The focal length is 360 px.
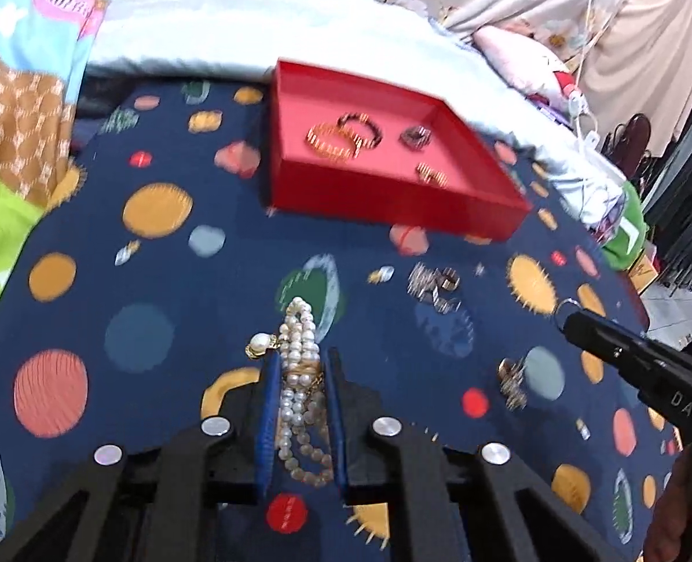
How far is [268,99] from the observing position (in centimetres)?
38.8

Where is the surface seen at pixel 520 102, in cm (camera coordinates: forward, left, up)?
(80.6, -49.5, 47.6)

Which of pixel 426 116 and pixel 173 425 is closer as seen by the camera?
pixel 173 425

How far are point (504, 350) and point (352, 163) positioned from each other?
0.227 m

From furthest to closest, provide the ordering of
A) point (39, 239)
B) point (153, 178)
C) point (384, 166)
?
point (384, 166)
point (153, 178)
point (39, 239)

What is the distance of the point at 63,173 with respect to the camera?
257mm

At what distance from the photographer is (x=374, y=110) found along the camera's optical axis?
0.446 meters

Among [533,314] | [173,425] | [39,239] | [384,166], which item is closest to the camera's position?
[173,425]

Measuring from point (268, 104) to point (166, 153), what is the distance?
0.159 m

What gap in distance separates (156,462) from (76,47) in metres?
0.503

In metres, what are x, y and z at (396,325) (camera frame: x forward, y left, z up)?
(0.238, -0.034, -0.030)

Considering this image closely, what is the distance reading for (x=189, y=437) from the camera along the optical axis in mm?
66

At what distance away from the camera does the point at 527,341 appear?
272mm

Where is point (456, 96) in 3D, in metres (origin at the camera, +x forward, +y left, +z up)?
(0.546, -0.203, 0.319)

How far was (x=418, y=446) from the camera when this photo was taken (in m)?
0.070

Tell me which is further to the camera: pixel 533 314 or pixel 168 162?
pixel 533 314

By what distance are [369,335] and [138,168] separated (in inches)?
8.99

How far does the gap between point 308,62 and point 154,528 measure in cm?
51.0

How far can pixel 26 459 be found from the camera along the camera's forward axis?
0.105 m

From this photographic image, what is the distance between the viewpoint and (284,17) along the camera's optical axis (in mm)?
585

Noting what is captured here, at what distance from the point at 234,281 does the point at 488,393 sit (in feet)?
0.619

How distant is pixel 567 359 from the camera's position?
27.6 centimetres
